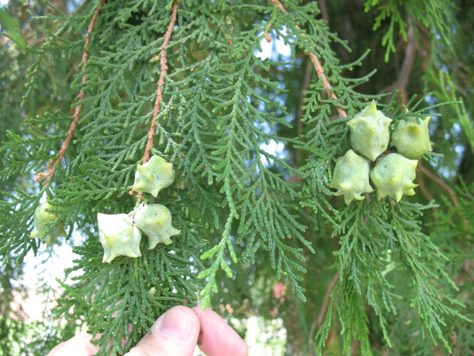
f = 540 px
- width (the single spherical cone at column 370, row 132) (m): 0.015
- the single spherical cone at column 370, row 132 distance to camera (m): 0.202
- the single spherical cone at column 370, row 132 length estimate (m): 0.022
